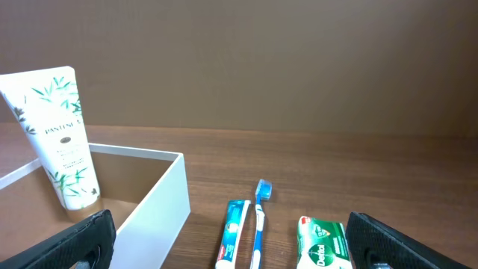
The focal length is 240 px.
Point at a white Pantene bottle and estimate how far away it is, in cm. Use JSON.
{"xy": [39, 92], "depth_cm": 27.5}
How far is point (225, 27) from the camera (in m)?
0.528
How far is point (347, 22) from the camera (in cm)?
49.8
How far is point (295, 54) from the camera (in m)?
0.539
